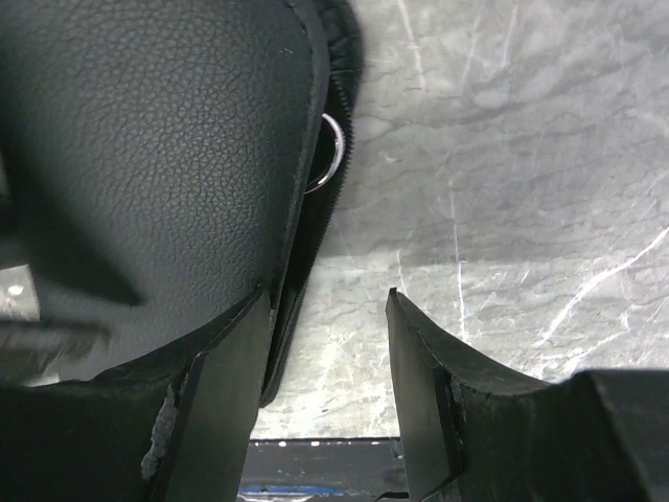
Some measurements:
Q: Checking: how far is the spot at 320,312 from the spot at 109,198? Measure in centimetres.
A: 9.5
Q: Next: depth of the spot at 320,312 minus depth of the spot at 420,336. Measure in centimetres.
A: 8.6
Q: How far does the spot at 109,198 lie from the point of view of this shot? Measure in centimetres.
A: 13.0
Q: Work out how far the spot at 623,254 is from the camera's viewpoint. Measure in centimetres.
A: 15.5
Q: How far away from the viewer does the spot at 376,23 sit? Measure in centimetres.
A: 11.4
Q: Tell me the distance between the camera and the spot at 633,92. Measure in centimetres.
A: 12.0
Q: depth from camera for the spot at 653,276
Measure in centimetres.
A: 16.0
